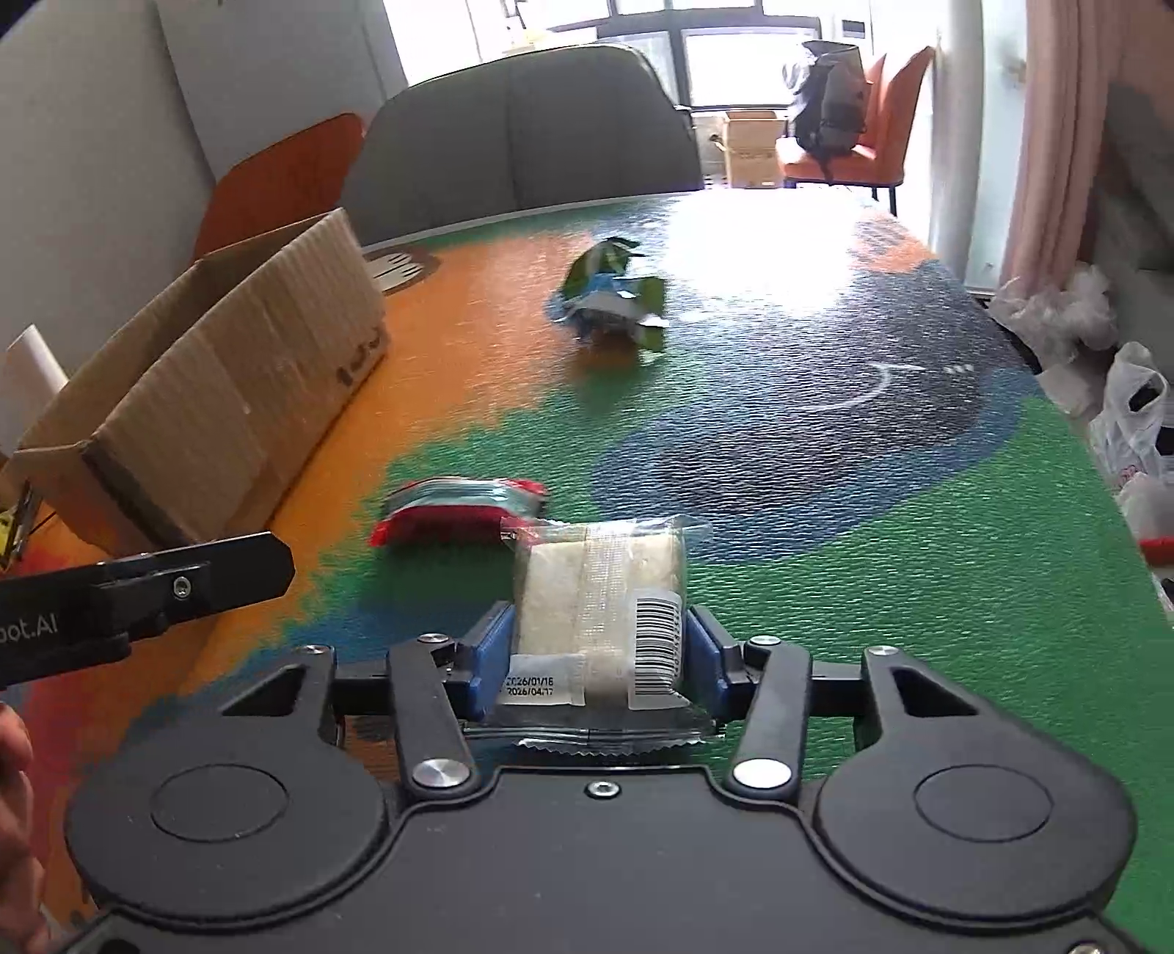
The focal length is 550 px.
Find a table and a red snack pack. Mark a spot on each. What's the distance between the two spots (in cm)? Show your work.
Table: pixel (844, 478), depth: about 20.2 cm
Red snack pack: pixel (459, 511), depth: about 20.2 cm
Difference across the image: about 15.0 cm
Depth difference = 20.2 - 20.2 = 0.0 cm
Total distance = sqrt(difference across the image^2 + depth difference^2) = sqrt(15.0^2 + 0.0^2) = 15.0 cm
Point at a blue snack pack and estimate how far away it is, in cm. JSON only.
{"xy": [613, 298], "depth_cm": 27.2}
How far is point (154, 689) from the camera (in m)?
0.178
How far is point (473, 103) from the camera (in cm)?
58.8
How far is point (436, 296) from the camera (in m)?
0.377
